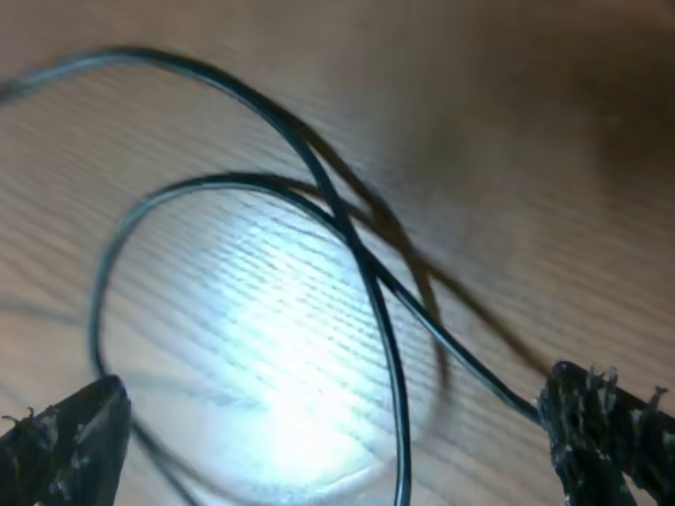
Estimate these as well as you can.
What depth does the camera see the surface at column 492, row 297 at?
Depth: 156 millimetres.
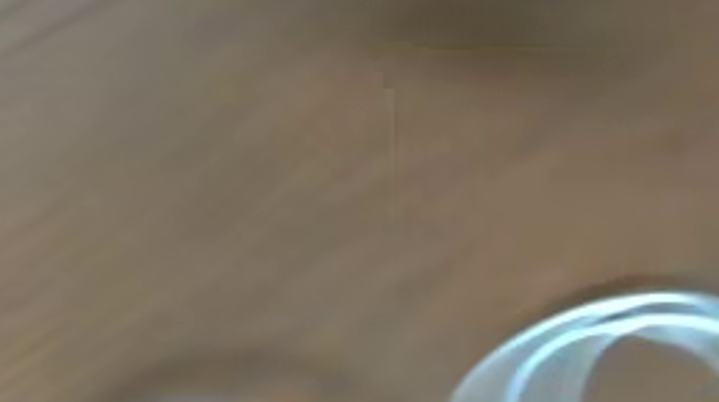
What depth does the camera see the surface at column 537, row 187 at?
Depth: 293 millimetres.
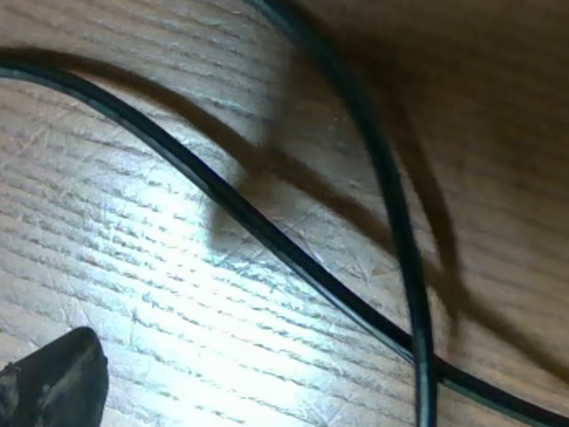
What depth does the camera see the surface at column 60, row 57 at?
Depth: 118 millimetres.
